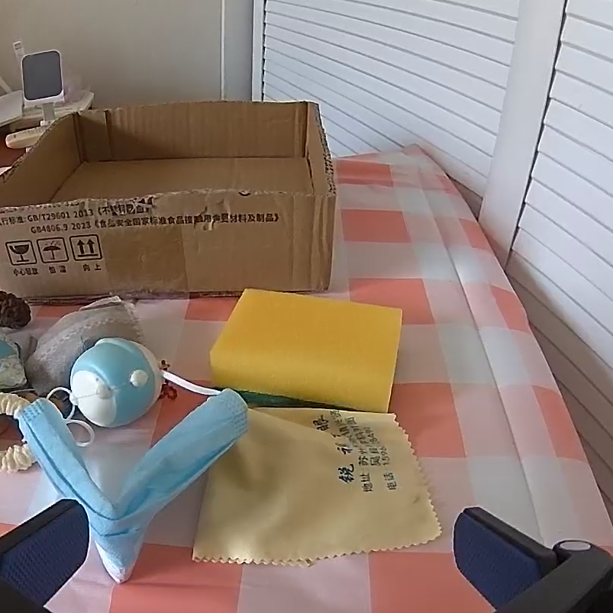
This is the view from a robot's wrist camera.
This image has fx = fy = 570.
1. Which image half, left or right, should the arm drop a lid in so it is on the other side from the part of the cardboard box at pixel (197, 196)?
right
2. Would a gripper entering from the left border of the photo reach the blue face mask sooner than one entering from the right border?
yes
3. Is the claim 'the blue face mask is not on the right side of the photo' correct?
yes
4. If this photo were rotated 180 degrees, which side would the cardboard box at pixel (197, 196) be on, left or right?
right
